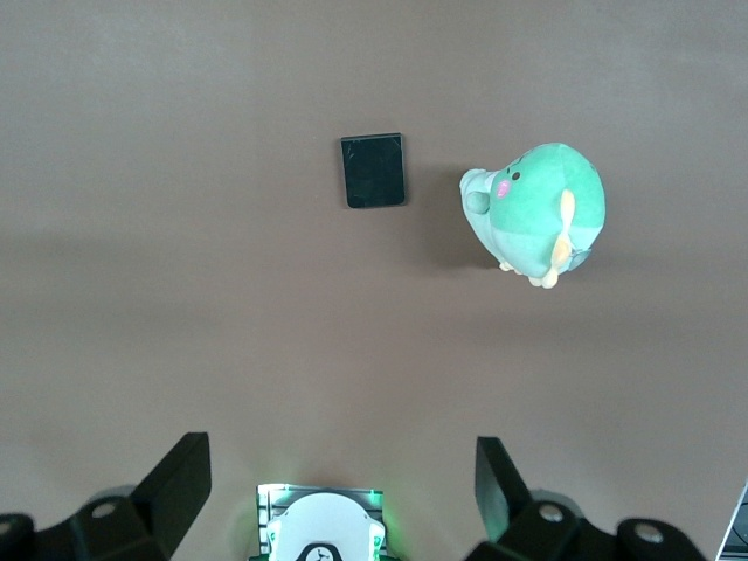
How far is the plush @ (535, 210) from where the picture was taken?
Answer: The camera is 15.2 in from the plush @ (535, 210).
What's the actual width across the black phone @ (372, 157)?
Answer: I'd put it at 2.9 in.
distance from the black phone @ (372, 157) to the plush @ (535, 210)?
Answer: Approximately 9.1 in.
